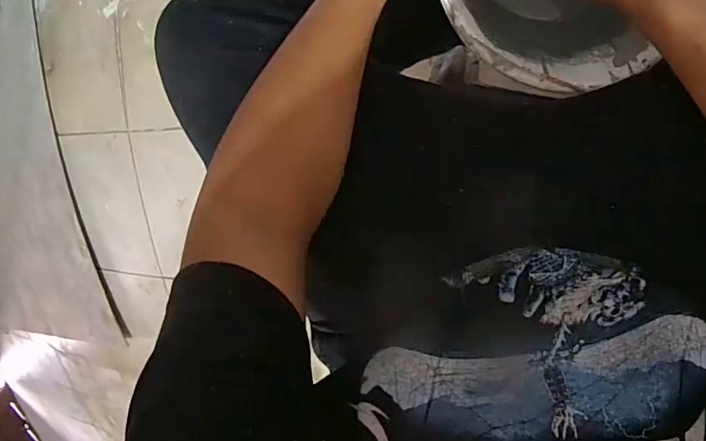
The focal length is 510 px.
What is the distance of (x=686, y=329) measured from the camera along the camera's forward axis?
9.39 inches

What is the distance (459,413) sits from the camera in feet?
0.87

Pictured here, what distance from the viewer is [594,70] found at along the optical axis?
18.53 inches

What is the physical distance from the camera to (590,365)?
0.871 ft

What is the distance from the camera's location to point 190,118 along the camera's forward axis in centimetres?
49.6

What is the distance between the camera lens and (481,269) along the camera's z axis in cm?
36.7

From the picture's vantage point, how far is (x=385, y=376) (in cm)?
28.4

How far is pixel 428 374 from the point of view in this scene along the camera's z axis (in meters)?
0.29

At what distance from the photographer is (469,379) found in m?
0.29
